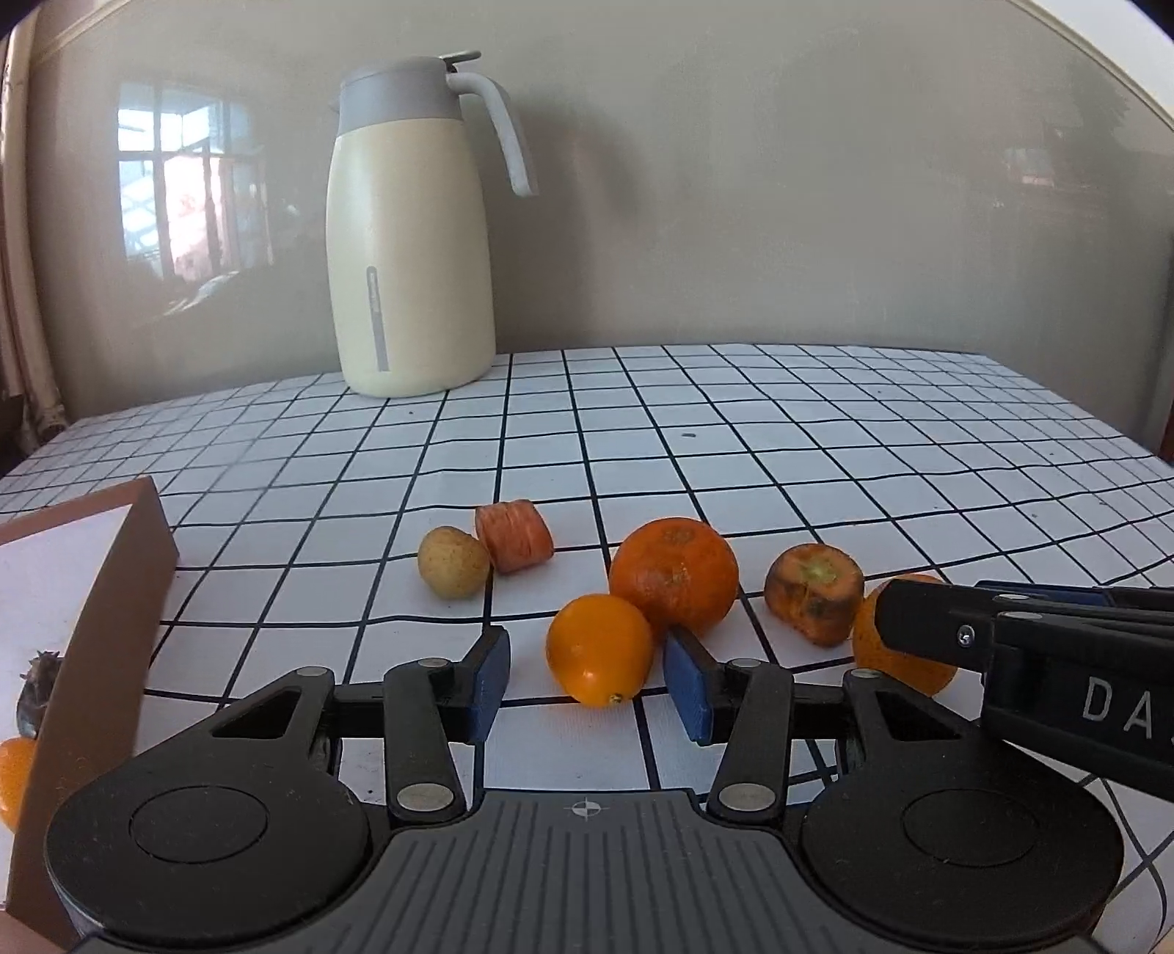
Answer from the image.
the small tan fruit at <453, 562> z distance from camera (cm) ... 19.2
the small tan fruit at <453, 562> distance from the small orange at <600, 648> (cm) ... 7.0
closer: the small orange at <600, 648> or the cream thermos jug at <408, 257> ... small orange
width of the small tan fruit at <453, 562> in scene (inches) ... 1.1
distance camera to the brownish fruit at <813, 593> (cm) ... 16.9
